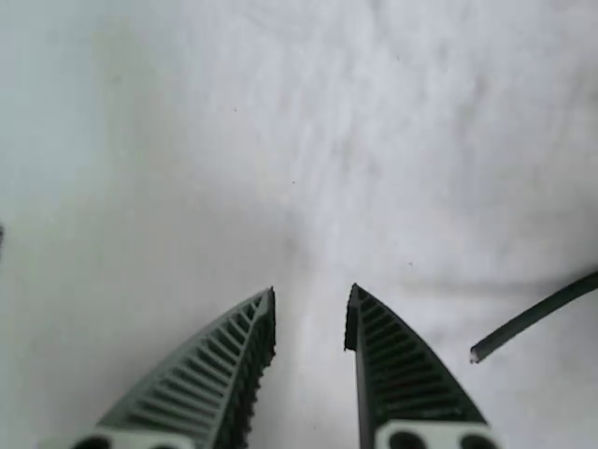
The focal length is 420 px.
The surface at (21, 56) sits 16 cm from the camera.
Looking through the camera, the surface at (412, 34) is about 14 cm away.
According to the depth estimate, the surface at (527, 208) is 14 cm from the camera.
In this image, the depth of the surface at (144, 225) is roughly 16 cm.
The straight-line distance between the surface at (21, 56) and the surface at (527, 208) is 19 cm.
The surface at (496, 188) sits 14 cm from the camera.
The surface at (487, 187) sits 14 cm from the camera.
